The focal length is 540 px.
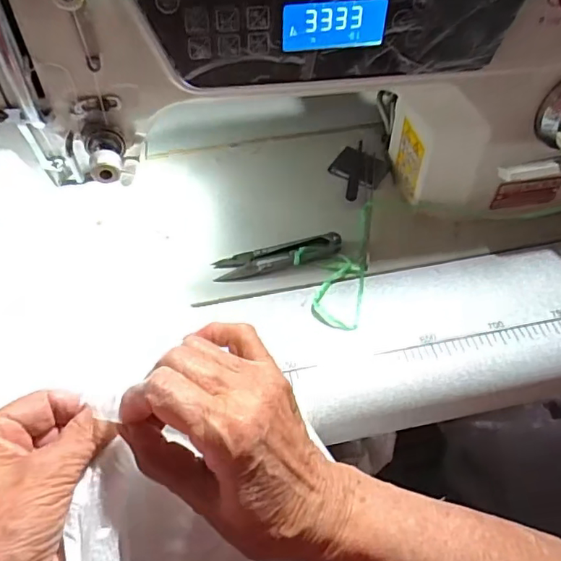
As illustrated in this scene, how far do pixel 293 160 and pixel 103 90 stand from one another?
0.711ft

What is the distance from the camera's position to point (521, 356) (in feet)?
1.183

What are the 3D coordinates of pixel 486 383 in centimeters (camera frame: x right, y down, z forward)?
(13.7, 6.8, 35.8)

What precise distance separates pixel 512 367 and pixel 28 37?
0.345 m

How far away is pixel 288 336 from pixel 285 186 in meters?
0.154

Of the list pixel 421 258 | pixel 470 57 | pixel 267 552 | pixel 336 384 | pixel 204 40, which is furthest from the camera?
pixel 421 258

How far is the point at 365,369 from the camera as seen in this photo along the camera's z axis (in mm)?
356

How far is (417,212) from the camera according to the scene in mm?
437

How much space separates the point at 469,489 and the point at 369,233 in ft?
1.904

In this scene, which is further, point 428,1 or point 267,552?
point 428,1

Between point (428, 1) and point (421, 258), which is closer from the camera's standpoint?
point (428, 1)

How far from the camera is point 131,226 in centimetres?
43.3

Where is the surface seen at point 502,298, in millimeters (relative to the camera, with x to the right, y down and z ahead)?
(159, 13, 387)

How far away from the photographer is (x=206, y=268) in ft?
1.336

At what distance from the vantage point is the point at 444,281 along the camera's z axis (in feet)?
1.313

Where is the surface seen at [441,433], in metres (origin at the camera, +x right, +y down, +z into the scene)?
(0.255, 0.242, 0.854)

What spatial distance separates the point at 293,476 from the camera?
255 millimetres

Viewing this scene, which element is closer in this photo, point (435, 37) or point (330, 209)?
point (435, 37)

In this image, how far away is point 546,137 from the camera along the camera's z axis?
36.3 centimetres

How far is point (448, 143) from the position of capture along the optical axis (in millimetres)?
379

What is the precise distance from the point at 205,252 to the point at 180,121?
168 mm

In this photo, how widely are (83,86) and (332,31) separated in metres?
0.139

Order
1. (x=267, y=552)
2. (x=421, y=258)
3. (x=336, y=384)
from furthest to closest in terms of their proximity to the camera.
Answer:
(x=421, y=258) > (x=336, y=384) > (x=267, y=552)
